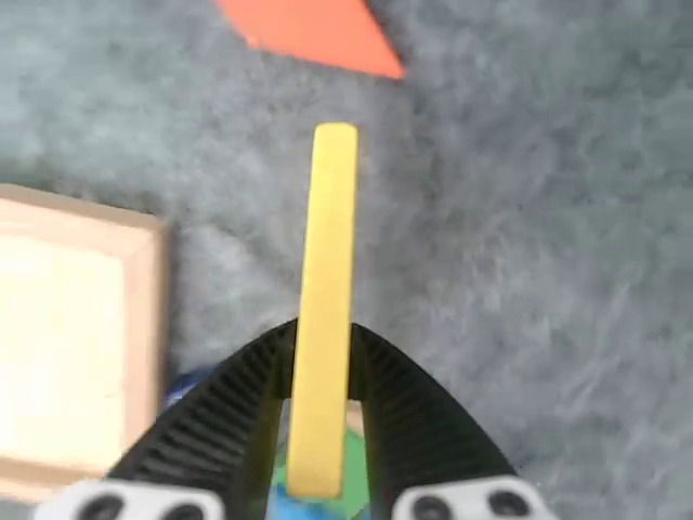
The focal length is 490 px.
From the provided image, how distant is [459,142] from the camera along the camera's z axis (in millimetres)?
127

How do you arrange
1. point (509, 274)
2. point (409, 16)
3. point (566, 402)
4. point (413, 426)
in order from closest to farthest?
point (413, 426), point (409, 16), point (509, 274), point (566, 402)

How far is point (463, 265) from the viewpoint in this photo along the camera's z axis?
0.14m

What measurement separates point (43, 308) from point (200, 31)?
95 mm

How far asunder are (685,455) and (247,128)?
183 mm

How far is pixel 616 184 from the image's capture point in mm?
131

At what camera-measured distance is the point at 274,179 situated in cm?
13.3

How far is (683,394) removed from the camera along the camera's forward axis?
160 mm

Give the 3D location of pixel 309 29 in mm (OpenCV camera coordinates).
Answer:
(-7, -49, 107)

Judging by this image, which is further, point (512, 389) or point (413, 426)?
point (512, 389)

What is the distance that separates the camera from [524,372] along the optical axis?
0.523 feet

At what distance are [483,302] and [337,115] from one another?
71 mm

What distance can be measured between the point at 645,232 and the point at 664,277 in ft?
0.06

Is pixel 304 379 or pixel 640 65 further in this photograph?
pixel 640 65

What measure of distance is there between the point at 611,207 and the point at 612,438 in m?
0.09

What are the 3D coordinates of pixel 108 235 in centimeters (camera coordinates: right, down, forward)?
(-6.2, -0.5, 13.1)

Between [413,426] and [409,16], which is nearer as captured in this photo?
[413,426]

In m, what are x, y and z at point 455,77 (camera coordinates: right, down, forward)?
(0.028, -0.043, 0.119)

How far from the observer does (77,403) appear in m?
0.17

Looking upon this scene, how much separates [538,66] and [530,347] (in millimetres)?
84

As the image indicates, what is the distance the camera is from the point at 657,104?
0.395 ft

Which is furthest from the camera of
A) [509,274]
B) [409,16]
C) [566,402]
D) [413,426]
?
[566,402]

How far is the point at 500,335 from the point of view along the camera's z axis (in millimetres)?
154
